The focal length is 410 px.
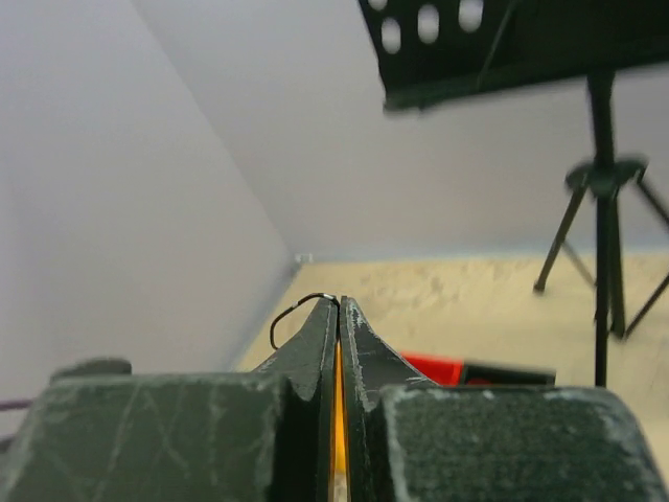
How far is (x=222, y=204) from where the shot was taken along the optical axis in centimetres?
97.3

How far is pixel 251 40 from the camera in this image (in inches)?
29.96

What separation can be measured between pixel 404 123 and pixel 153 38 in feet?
1.813

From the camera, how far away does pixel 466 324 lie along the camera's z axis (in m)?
0.730

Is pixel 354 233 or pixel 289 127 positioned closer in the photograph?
pixel 289 127

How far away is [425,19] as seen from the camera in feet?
1.274

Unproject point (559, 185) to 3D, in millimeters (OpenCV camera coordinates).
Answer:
(375, -124, 706)

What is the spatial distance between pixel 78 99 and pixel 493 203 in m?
0.779

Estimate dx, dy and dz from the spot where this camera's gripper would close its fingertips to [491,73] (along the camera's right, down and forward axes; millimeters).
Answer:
(137, -184, 221)

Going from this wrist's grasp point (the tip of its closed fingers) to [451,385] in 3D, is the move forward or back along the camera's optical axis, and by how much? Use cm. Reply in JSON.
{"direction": "back", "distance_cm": 11.6}

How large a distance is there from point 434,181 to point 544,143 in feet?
0.680

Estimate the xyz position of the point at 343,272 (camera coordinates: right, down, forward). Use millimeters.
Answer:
(1, 37, 1000)

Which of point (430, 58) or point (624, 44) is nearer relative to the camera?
point (624, 44)

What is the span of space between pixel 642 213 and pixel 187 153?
0.882 meters

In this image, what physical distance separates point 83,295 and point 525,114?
807 millimetres

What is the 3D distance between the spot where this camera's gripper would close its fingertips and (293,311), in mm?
837

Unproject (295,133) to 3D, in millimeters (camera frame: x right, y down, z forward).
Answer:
(-100, -262, 868)

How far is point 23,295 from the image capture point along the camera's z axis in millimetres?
644

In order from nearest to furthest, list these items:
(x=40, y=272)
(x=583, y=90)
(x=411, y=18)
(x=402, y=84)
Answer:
(x=411, y=18)
(x=402, y=84)
(x=583, y=90)
(x=40, y=272)

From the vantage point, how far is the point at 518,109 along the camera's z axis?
25.60 inches

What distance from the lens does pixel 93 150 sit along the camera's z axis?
0.737 metres

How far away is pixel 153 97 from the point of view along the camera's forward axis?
835mm

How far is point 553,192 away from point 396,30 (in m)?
0.456

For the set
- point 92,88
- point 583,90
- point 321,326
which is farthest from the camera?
point 92,88

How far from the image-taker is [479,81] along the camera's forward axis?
0.375 meters

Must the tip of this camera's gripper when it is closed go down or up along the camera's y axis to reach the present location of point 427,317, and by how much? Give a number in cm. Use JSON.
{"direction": "down", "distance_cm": 9.6}

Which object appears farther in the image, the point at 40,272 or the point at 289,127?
the point at 289,127
